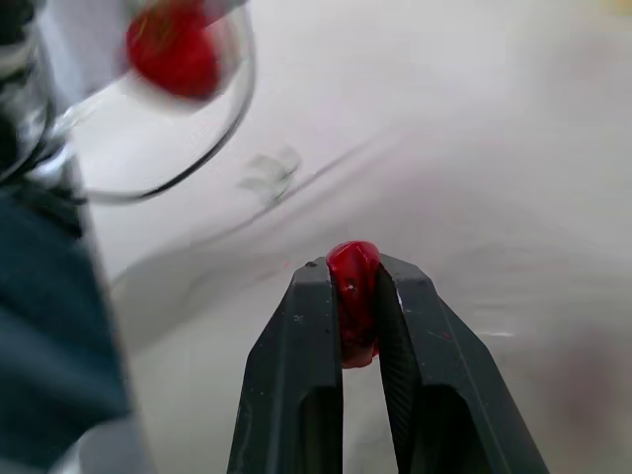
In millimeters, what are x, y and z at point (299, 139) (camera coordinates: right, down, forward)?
(-15, -93, 370)

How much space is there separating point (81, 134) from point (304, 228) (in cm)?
39.8

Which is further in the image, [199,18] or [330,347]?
[199,18]

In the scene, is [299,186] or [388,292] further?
[299,186]

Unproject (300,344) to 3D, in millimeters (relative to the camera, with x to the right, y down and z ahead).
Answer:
(-2, 17, 63)

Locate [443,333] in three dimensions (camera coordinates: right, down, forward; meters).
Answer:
(0.022, 0.016, 0.065)

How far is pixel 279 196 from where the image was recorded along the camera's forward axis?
0.333 metres

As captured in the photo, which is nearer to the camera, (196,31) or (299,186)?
(196,31)

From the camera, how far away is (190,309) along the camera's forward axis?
0.946 feet

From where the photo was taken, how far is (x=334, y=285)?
0.078 metres

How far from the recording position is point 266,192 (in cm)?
34.1

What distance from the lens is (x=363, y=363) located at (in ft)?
0.289

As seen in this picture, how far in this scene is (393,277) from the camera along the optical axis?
7.8 cm

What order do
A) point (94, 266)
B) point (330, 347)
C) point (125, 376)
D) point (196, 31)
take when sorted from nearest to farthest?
point (330, 347)
point (196, 31)
point (125, 376)
point (94, 266)

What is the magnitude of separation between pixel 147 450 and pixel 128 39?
8.87 inches

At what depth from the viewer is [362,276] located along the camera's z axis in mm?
86

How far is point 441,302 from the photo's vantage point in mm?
72

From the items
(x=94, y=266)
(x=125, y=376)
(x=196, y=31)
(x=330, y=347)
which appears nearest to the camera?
(x=330, y=347)

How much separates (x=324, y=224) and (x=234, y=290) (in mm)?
83

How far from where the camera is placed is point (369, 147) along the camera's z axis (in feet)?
1.102

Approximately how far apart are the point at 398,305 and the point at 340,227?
0.222 metres

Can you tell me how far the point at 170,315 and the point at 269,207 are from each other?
0.376 ft
